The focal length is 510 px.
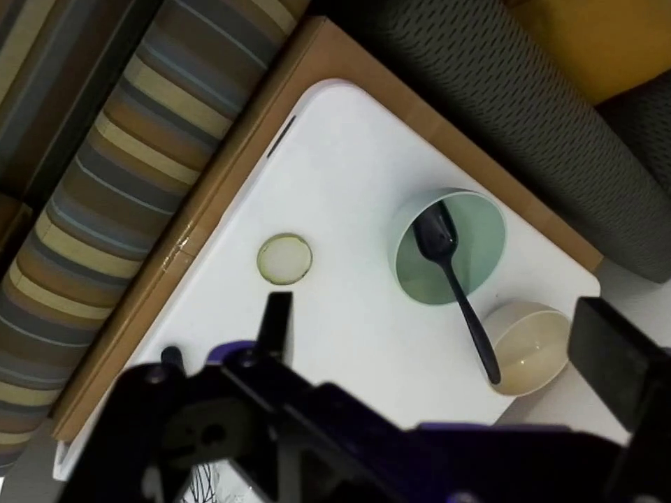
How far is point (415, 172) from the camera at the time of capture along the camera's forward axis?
626mm

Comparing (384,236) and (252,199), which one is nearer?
(252,199)

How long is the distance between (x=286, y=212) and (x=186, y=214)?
0.125 m

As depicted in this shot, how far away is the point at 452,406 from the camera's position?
0.847 m

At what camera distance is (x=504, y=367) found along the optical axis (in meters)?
0.770

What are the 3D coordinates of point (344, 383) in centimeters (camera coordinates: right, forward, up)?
(1.4, 74.5, -19.2)

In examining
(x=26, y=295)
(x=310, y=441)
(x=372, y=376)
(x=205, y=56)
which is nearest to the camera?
(x=310, y=441)

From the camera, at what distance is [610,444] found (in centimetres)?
9.3

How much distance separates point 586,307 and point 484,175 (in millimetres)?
564

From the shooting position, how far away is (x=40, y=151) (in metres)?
0.714

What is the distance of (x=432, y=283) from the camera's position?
2.074 ft

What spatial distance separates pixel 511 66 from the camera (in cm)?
66.3

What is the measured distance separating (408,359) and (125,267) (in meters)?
0.415

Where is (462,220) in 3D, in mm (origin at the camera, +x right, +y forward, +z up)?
(157, 632, 38)

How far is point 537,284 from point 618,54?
1.163 feet

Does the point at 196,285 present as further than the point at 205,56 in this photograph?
Yes

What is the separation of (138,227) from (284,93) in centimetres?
22.6

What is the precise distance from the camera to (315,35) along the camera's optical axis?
0.559m

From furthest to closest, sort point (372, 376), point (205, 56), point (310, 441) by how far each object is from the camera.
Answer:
point (372, 376), point (205, 56), point (310, 441)

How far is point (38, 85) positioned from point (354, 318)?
51.9 cm

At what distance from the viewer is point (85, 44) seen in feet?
2.233

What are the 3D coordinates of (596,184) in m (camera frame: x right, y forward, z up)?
(0.408, 0.798, 0.104)

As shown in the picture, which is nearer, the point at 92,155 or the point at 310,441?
the point at 310,441
